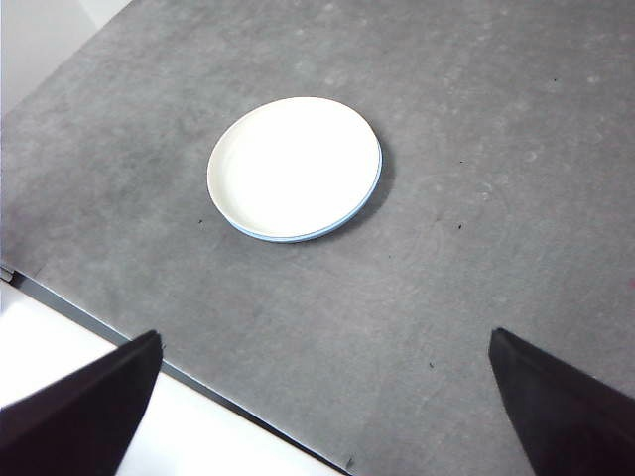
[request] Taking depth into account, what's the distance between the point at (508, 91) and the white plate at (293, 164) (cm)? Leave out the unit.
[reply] 27.6
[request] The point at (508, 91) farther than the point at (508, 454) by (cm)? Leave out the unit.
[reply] 20.0
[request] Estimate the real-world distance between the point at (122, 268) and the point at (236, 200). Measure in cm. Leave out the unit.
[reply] 15.5
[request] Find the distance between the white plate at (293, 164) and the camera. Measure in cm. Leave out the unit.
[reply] 54.2
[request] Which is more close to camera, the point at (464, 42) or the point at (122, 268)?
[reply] point at (122, 268)
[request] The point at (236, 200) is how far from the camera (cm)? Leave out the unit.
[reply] 52.6
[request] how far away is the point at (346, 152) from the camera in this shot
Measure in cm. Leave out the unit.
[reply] 52.8
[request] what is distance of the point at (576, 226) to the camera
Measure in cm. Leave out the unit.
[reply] 43.4
